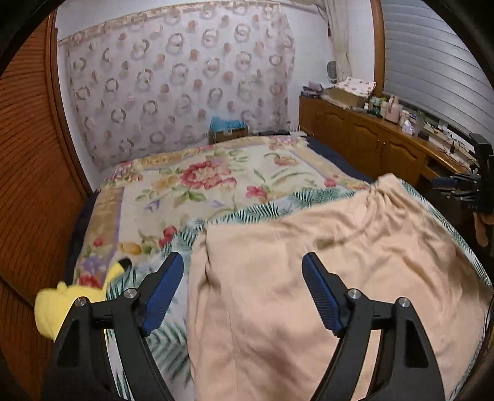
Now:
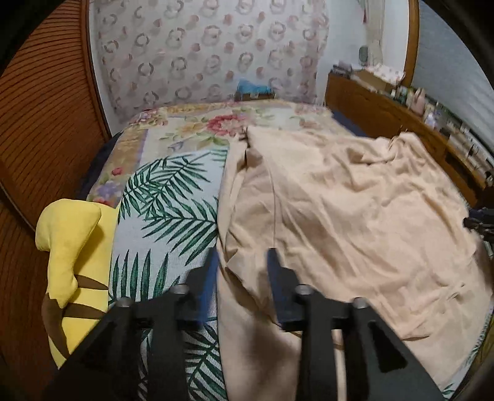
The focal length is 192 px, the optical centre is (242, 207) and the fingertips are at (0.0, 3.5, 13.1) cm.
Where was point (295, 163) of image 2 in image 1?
[256, 280]
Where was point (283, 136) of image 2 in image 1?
[245, 239]
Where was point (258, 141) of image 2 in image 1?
[217, 258]
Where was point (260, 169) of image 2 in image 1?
[219, 298]
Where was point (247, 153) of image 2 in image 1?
[207, 272]
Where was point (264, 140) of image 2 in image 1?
[223, 256]
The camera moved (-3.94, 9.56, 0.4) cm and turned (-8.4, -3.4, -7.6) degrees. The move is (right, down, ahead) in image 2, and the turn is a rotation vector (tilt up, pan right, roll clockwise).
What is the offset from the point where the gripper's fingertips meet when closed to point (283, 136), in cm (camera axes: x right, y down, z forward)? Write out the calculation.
Match in image 1: (245, 239)
Lens distortion: too large to triangulate
Depth by eye: about 23.1 cm
Right of the camera: about 5.3 cm
Down from the camera: about -9.2 cm
Offset = (right, down, depth) - fingertips = (5.3, -9.2, 23.1) - (0.0, 3.5, 13.1) = (5.3, -12.7, 10.0) cm
Between the fingers? no
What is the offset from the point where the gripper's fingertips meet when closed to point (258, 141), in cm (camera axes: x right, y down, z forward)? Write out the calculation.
Match in image 1: (217, 258)
Lens distortion: small
Without the rotation = (217, 258) rotated by (8.4, 3.4, 7.6) degrees = (225, 226)
Parallax in y = 226 - 141 = 85 px
Pixels from centre = 226 - 207 = 19 px
Depth = (focal length * move down - pixels from centre * move ahead) / parallax = (192 * 9.56 - 19 * 0.4) / 85 = (1835.52 - 7.6) / 85 = 1827.92 / 85 = 21.5 cm
Right of the camera: about 1.9 cm
Down from the camera: about -7.7 cm
Offset = (right, down, depth) - fingertips = (1.9, -7.7, 21.5) - (0.0, 3.5, 13.1) = (1.9, -11.2, 8.4) cm
Between the fingers? no
